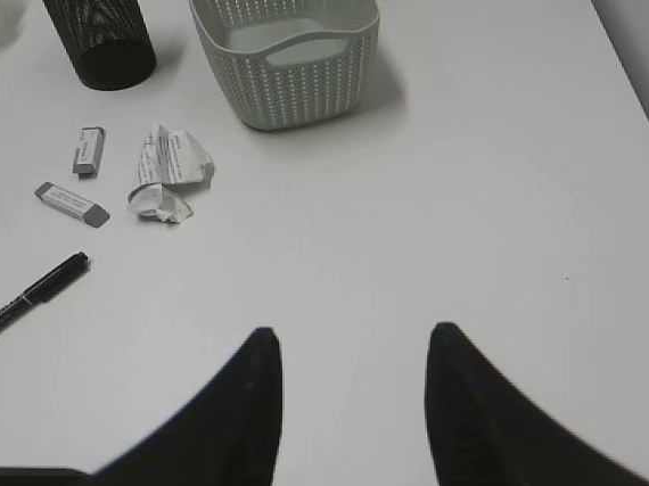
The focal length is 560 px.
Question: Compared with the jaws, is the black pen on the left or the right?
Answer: left

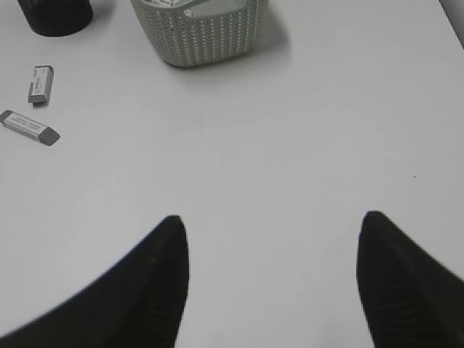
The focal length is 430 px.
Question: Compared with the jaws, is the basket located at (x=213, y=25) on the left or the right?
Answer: left

